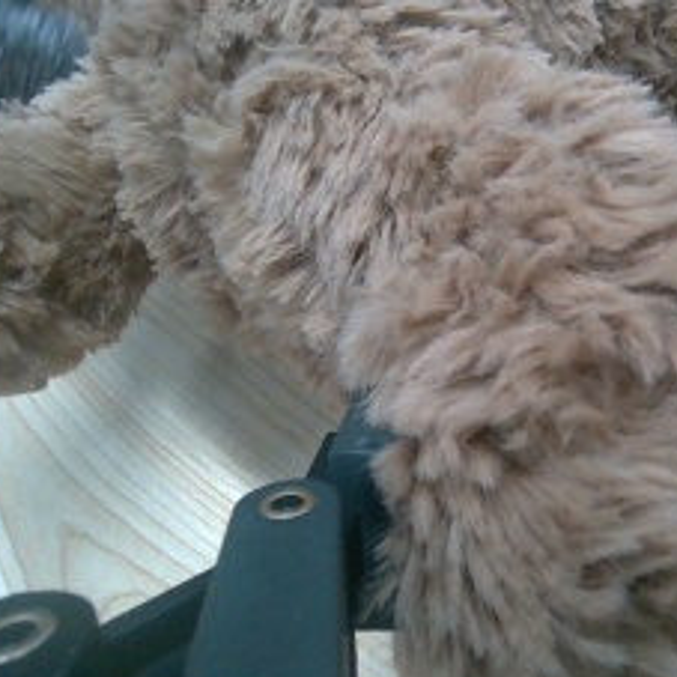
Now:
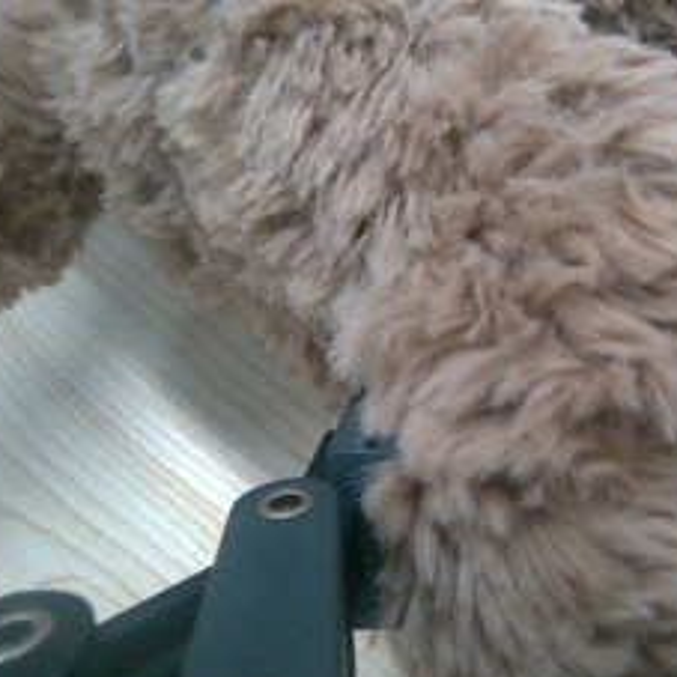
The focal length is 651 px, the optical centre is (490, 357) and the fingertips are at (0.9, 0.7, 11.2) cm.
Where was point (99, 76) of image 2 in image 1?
[142, 160]
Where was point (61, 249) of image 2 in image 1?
[115, 313]
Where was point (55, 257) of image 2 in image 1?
[111, 321]
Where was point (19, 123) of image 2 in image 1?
[75, 207]
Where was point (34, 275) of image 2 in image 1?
[93, 338]
